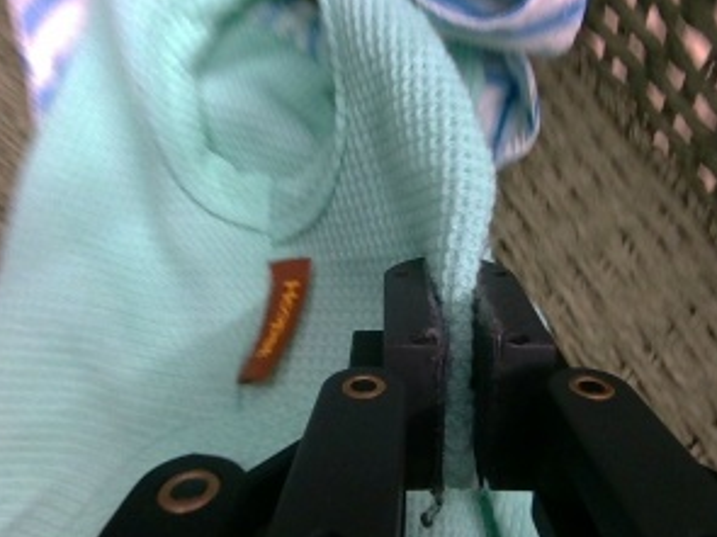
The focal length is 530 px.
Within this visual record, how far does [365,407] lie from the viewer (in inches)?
2.65

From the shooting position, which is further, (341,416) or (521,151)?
(521,151)

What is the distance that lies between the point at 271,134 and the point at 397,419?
93 millimetres

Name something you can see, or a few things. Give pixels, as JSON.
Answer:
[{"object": "orange label", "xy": [275, 319]}, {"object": "blue-and-white striped cloth", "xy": [492, 8]}]

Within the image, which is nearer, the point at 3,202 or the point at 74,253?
the point at 74,253

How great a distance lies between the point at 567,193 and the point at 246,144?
9.1 cm

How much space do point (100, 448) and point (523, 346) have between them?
95 millimetres

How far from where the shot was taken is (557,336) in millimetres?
143

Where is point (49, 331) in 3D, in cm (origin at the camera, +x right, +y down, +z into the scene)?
(-6.9, 1.4, 12.3)

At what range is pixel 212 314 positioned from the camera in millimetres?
131

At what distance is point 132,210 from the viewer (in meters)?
0.13

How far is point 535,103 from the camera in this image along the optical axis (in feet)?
0.48

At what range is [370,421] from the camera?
64 millimetres

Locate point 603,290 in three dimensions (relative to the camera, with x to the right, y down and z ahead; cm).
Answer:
(7.0, 0.6, 14.5)

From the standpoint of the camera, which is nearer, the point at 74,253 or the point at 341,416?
the point at 341,416

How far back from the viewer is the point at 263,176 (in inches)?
5.51

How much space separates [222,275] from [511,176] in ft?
0.28

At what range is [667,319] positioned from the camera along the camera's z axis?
144 mm
